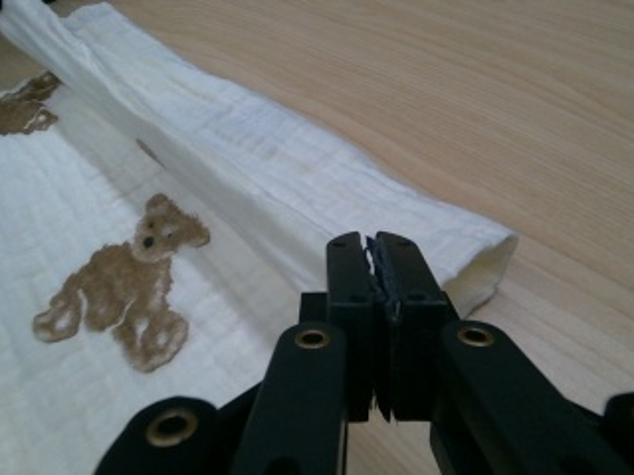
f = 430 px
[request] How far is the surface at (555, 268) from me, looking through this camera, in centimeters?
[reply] 15.9 cm
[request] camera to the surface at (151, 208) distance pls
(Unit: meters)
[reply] 0.202 m
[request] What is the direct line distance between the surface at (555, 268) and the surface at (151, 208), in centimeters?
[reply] 17.4 cm
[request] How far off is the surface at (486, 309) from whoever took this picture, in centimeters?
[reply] 14.9 cm
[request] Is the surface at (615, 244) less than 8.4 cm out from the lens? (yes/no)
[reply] no
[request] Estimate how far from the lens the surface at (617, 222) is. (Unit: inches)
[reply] 6.6 in
